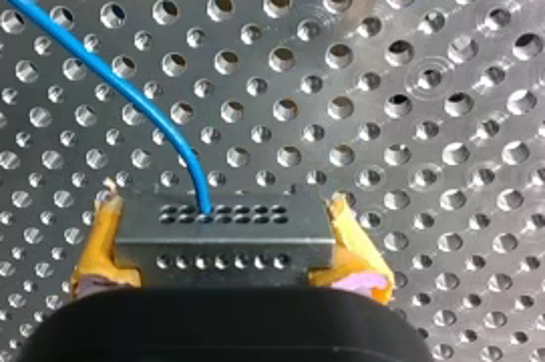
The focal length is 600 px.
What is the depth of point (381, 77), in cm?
21.3
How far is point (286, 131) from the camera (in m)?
0.23
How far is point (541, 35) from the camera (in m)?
0.20
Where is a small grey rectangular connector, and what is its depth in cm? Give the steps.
Pixel: (256, 244)
Opposite edges: (117, 239), (332, 242)
Apparent span = √((332 − 117)² + (242 − 239)²) = 215 px
True span ≈ 4.0 cm
Distance from the camera = focal length × true span / apparent span = 600 × 4.0 / 215 = 11.2 cm
